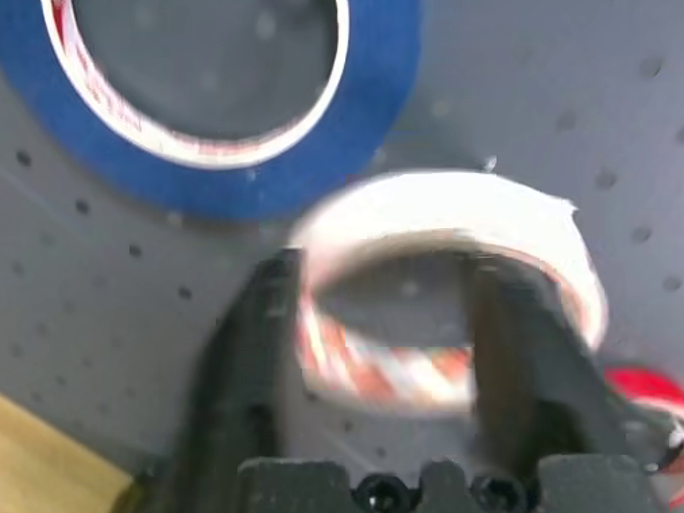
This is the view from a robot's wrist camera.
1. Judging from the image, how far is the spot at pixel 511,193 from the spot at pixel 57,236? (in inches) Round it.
6
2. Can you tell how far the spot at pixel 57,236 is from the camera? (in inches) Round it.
8
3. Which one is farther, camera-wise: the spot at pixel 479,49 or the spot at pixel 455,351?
spot at pixel 455,351
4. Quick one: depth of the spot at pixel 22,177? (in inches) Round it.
7
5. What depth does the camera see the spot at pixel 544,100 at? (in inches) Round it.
6
